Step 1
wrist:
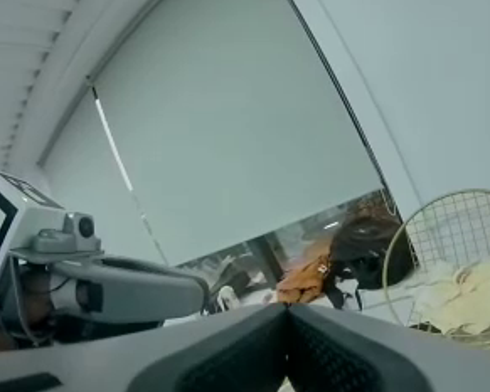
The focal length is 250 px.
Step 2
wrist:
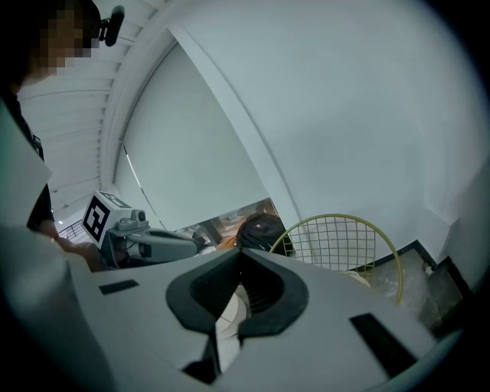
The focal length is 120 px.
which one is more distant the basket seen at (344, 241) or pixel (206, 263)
the basket seen at (344, 241)
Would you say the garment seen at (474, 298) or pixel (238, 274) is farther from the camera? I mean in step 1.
pixel (238, 274)
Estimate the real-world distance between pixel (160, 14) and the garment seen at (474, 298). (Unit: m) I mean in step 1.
~2.30 metres
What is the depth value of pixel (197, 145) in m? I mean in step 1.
~1.64 metres
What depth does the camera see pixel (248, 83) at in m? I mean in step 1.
~1.36 metres
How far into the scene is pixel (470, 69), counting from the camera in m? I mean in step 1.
~0.69 metres
